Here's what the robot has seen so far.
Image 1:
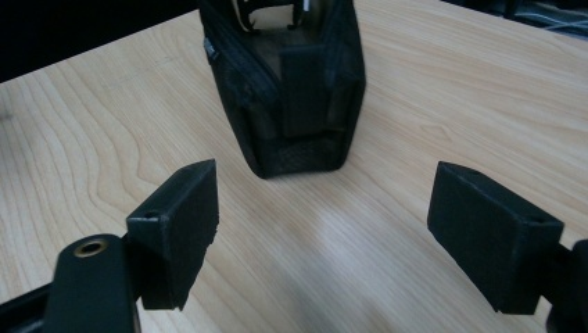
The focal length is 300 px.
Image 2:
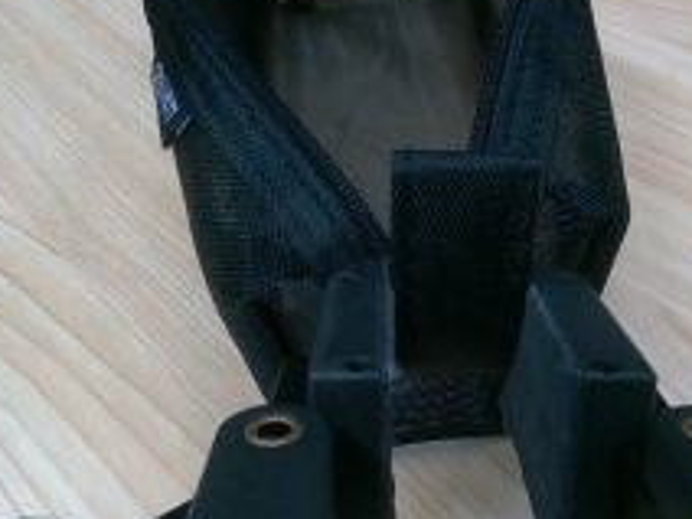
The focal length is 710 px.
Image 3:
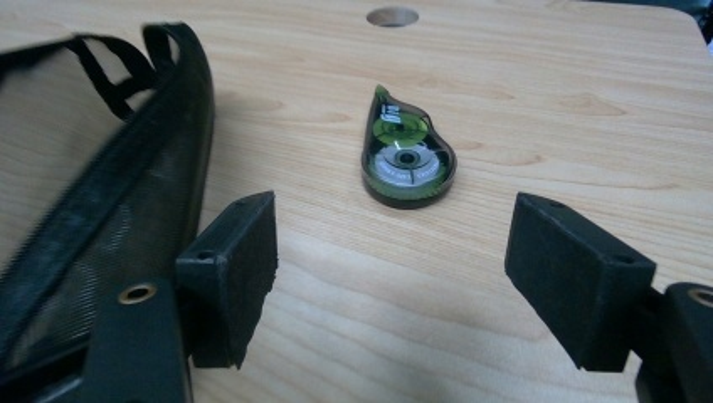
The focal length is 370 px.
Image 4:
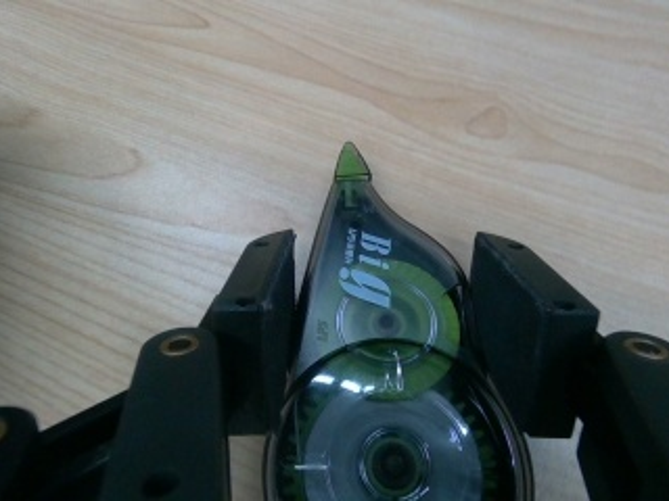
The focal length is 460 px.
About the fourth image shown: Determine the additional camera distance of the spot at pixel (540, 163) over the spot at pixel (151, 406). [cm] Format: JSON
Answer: {"value_cm": 7.7}
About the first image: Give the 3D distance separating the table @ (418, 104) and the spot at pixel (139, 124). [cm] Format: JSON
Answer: {"value_cm": 20.6}
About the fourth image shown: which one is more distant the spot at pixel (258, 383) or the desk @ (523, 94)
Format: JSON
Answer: {"value": "desk @ (523, 94)"}
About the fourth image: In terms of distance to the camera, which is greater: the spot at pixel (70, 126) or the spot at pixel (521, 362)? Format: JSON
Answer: {"value": "spot at pixel (70, 126)"}
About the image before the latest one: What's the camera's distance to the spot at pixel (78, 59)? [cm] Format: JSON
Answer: {"value_cm": 19.3}
